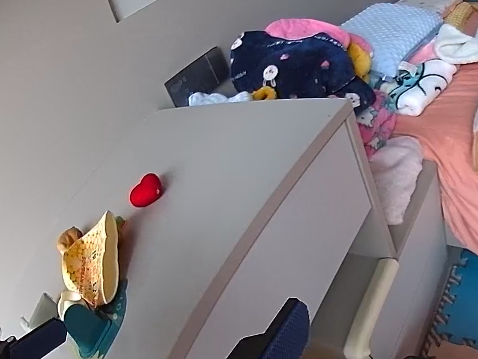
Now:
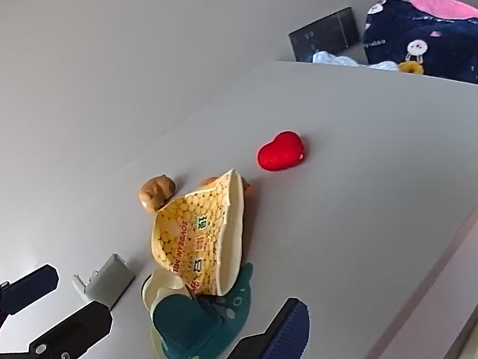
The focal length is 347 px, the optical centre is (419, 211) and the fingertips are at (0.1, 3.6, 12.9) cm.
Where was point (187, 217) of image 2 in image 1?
[85, 253]
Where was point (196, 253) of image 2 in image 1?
[93, 278]
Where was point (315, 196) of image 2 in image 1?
[166, 220]
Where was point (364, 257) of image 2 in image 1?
[190, 260]
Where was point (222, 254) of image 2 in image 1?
[104, 273]
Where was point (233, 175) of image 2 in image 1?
[108, 215]
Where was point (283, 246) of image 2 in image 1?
[147, 262]
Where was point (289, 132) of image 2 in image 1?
[151, 174]
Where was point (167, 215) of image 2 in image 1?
[70, 254]
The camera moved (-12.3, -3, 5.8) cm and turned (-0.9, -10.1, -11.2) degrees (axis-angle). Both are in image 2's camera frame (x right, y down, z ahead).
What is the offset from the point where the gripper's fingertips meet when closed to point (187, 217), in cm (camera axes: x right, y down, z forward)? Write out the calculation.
Match in image 1: (85, 253)
Lens distortion: too large to triangulate
Depth by eye ≈ 24.2 cm
Right of the camera ≈ -19.3 cm
Down from the camera ≈ 0.5 cm
From the fingertips = (right, down, depth) - fingertips = (-19.3, 0.5, 24.2) - (0.1, 3.6, 12.9) = (-19.4, -3.1, 11.3) cm
If I closed now, would that point be between the fingertips? no
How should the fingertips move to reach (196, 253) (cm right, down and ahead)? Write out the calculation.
Match in image 1: (93, 278)
Lens distortion: too large to triangulate
Depth by eye ≈ 23.2 cm
Right of the camera ≈ -17.6 cm
Down from the camera ≈ 3.4 cm
From the fingertips = (right, down, depth) - fingertips = (-17.6, 3.4, 23.2) - (0.1, 3.6, 12.9) = (-17.7, -0.2, 10.3) cm
If I closed now, would that point be between the fingertips? no
